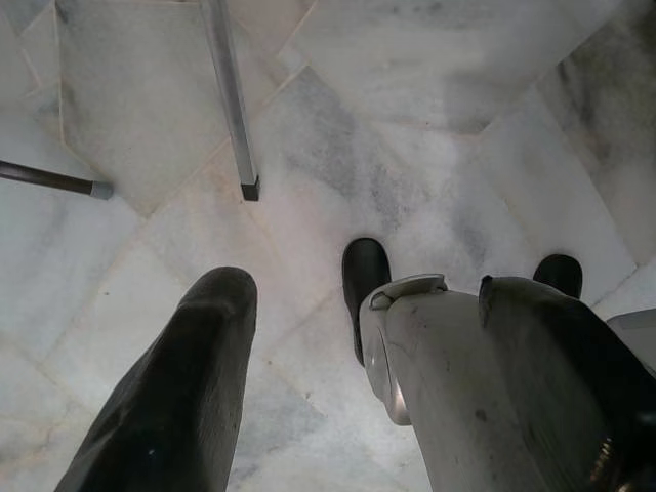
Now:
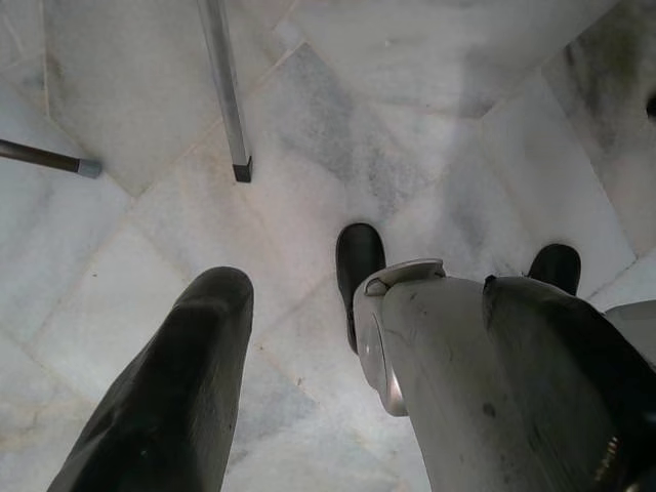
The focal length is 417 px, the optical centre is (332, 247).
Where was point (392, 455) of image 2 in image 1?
[400, 468]
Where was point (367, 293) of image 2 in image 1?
[372, 307]
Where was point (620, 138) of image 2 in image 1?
[616, 150]
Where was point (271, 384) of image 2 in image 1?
[279, 399]
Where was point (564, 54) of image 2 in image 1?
[557, 71]
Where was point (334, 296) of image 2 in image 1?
[341, 310]
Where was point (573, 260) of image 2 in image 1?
[574, 270]
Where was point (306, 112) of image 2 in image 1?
[310, 132]
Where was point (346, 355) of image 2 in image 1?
[354, 367]
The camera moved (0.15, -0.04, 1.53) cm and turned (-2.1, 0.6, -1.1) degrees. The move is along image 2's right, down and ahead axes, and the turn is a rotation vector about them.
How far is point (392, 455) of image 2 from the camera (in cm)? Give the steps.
Same point in image 1: (400, 468)
Lens distortion: small
With the camera's turn undone = (400, 468) rotated by (2.1, -0.6, 1.1) degrees = (390, 450)
Disparity in y = 450 - 455 = -5 px, too small to triangulate
Estimated depth ~ 65.5 cm
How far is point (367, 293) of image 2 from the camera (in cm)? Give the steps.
Same point in image 1: (372, 307)
Lens distortion: small
With the camera's turn undone = (372, 307) rotated by (2.1, -0.6, 1.1) degrees = (366, 292)
Disparity in x = 366 - 367 = -1 px, too small to triangulate
Estimated depth ~ 34.6 cm
